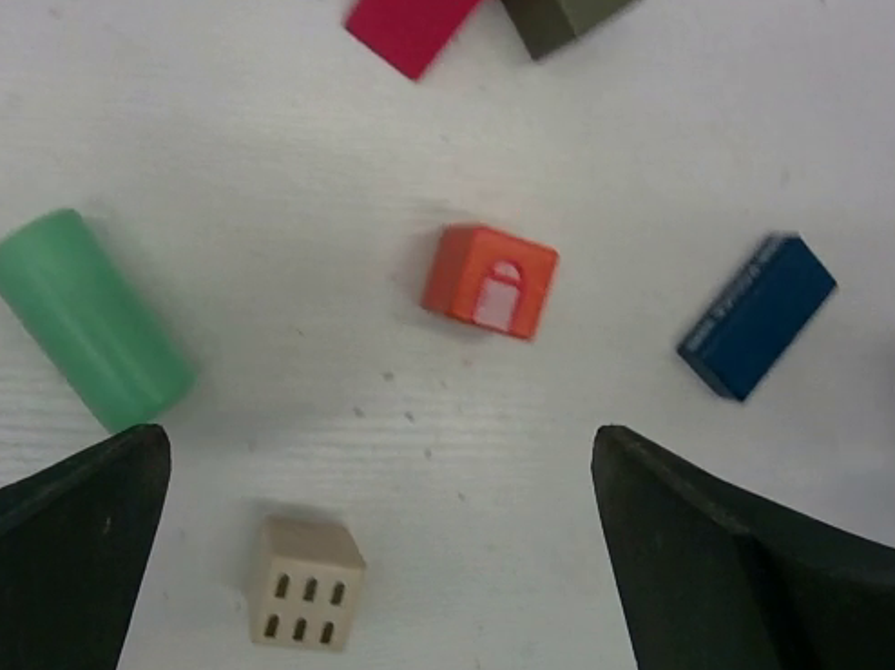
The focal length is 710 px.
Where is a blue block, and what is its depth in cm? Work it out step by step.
Location: (756, 315)
Edges: (704, 381), (809, 250)
Apparent span = √((809 - 704)² + (381 - 250)²) = 168 px
Physical span ≈ 6.2 cm
Depth = focal length · physical span / apparent span = 710 · 6.2 / 168 = 26.2 cm
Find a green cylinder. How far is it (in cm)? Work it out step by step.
Location: (87, 317)
Edges: (19, 229), (162, 412)
Apparent span = √((162 - 19)² + (412 - 229)²) = 232 px
Physical span ≈ 5.8 cm
Depth = focal length · physical span / apparent span = 710 · 5.8 / 232 = 17.8 cm
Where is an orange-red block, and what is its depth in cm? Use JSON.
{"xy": [491, 279], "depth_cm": 21.1}
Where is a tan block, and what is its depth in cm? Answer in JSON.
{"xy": [307, 583], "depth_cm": 20.9}
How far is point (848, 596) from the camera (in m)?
0.06
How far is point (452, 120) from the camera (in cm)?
23.0
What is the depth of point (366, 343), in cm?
23.4
